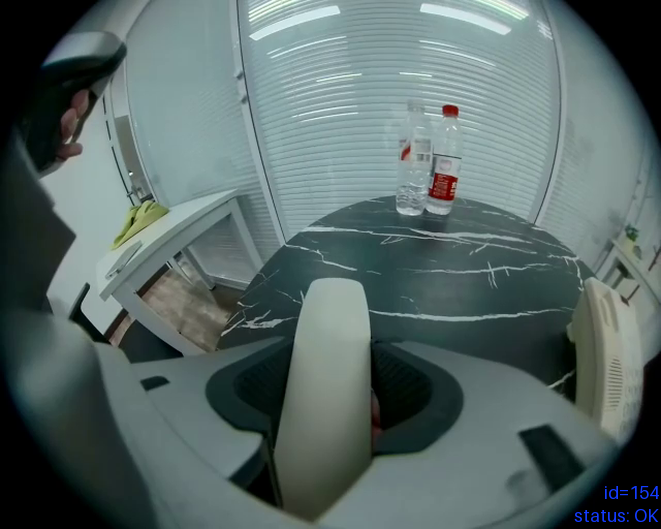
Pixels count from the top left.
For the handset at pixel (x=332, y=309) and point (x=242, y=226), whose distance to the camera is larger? It would be point (x=242, y=226).
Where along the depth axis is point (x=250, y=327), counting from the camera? 0.141 m or so.
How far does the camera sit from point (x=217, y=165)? I'd say 0.536 m.
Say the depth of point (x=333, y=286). 0.115 m or so.
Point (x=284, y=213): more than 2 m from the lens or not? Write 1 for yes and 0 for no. 0
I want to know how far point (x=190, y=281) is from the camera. I'd estimate 1.329 m.
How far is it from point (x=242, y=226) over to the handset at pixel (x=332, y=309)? Roughly 0.697 m in a straight line.
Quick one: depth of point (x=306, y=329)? Point (x=306, y=329) sits about 0.097 m away.
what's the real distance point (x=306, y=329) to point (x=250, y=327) I get 0.083 m.
